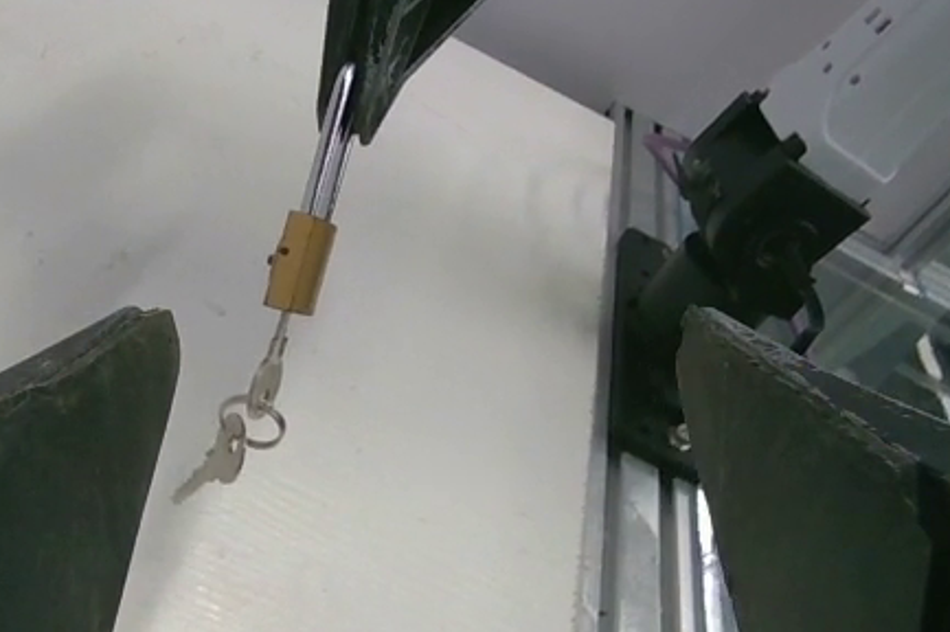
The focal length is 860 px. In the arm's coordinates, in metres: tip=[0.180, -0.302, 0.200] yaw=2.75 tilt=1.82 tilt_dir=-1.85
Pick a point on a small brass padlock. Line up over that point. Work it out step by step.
Small brass padlock: pixel (299, 264)
Where the gripper would land: below the image
Error right in the image ≈ -0.017 m
Error up in the image ≈ 0.064 m
Image right, in the arm's axes = (cos(yaw), sin(yaw)) = (cos(2.75), sin(2.75)) = (-0.924, 0.382)
Image up, in the arm's axes = (-sin(yaw), cos(yaw)) = (-0.382, -0.924)
Move = error right × image right + error up × image up = -0.017 × (-0.924, 0.382) + 0.064 × (-0.382, -0.924) = (-0.009, -0.066) m
Goal = tip + move = (0.180, -0.302) + (-0.009, -0.066) = (0.171, -0.368) m
Length of the move = √((-0.009)² + (-0.066)²) = 0.067 m
Lined up to begin with (within 0.02 m)? 0.067 ≥ 0.02, so no
